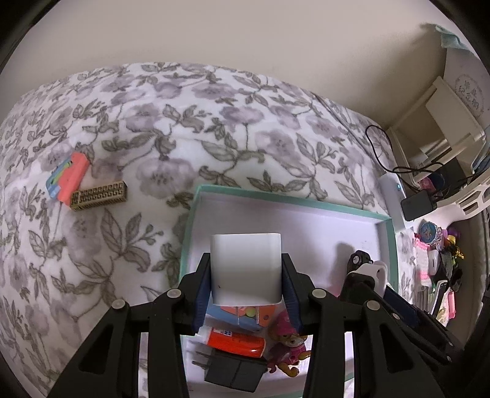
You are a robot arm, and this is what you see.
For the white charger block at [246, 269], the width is 4.0 centimetres.
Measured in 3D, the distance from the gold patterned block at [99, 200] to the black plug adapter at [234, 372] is 22.5 centimetres.
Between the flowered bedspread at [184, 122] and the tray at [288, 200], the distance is 17.8 centimetres.
